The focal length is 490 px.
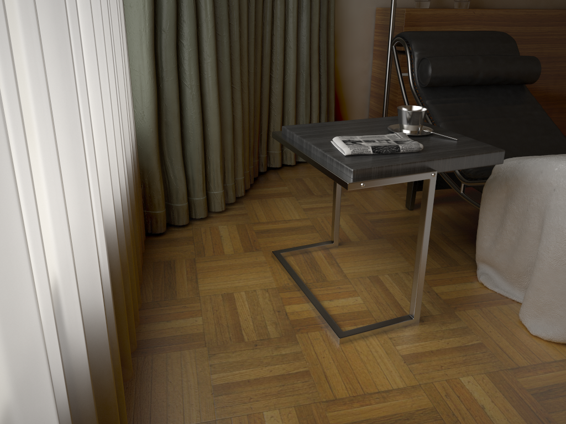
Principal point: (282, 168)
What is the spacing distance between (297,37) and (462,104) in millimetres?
1001

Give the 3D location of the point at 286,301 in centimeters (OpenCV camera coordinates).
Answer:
(1, 44, 160)

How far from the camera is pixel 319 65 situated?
9.50 feet

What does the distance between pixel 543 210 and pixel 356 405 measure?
0.79m

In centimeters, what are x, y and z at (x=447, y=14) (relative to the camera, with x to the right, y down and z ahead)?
(96, -90, 285)

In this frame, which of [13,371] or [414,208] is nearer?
[13,371]

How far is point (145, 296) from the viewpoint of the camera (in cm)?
161

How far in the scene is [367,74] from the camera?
3.32 metres

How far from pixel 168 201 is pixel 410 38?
1.33 m

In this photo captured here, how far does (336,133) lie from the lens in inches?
63.0

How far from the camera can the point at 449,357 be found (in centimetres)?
135

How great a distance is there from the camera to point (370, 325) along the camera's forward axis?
4.75 ft

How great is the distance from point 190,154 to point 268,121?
0.77 metres

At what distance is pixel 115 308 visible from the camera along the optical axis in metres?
1.13

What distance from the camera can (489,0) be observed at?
3.35 meters

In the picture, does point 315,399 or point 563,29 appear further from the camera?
point 563,29

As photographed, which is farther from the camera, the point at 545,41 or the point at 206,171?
the point at 545,41

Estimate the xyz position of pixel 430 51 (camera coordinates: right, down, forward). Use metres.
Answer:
(0.68, -0.54, 2.25)

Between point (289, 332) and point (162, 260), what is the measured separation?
63 cm

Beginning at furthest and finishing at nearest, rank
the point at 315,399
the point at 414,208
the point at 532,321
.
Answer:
the point at 414,208 > the point at 532,321 > the point at 315,399

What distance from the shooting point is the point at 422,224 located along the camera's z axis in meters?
1.39

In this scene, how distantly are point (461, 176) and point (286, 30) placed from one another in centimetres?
126

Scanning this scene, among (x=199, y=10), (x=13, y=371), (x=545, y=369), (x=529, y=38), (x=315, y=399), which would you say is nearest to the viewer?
(x=13, y=371)
